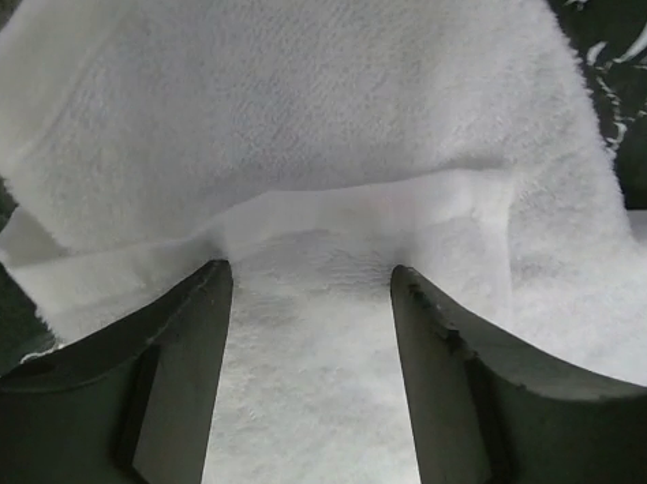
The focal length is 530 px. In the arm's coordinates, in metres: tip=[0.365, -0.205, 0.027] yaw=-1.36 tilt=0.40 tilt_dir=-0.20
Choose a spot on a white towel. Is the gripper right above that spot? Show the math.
White towel: at (310, 83)
Where the gripper would land: (308, 274)
Offset right in the image ≈ 0.000 m
Offset up in the image ≈ 0.054 m
Image right, in the arm's axes = (cos(yaw), sin(yaw)) = (cos(-1.36), sin(-1.36)) = (0.209, -0.978)
Image up, in the arm's axes = (-sin(yaw), cos(yaw)) = (0.978, 0.209)
Move = offset right × image right + offset up × image up = 0.000 × (0.209, -0.978) + 0.054 × (0.978, 0.209) = (0.053, 0.011) m
Target = tip + move = (0.365, -0.205) + (0.053, 0.011) = (0.418, -0.194) m
Length of the move = √(0.053² + 0.011²) = 0.054 m
Lined up (within 0.02 m)? 0.054 ≥ 0.02, so no
